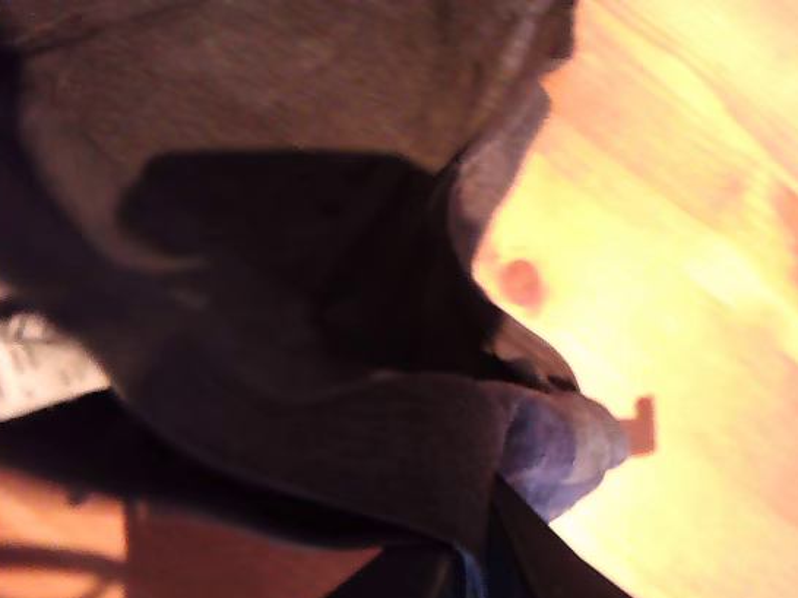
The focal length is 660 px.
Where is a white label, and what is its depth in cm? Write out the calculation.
Position in the image: (32, 366)
Endpoints: (23, 314), (52, 403)
Size in the image = sqrt((52 - 23)^2 + (403 - 314)^2) = 94 px
Real size ≈ 2.6 cm
Distance = focal length * real size / size in the image = 660 * 2.6 / 94 = 18.3 cm
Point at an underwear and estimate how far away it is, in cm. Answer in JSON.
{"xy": [279, 291], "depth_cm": 20.1}
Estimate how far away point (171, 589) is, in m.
0.210
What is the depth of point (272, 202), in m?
0.203
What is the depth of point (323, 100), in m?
0.206
